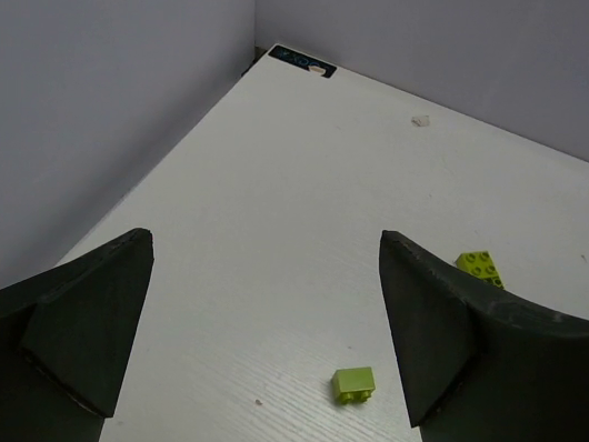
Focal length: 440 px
What lateral correction lines the TCP up with the lime green brick at (352, 385), in cm?
6.9 right
Along the approach vector, what's the offset from the TCP to the lime green brick at (352, 385), in cm? Just the number.
2.6
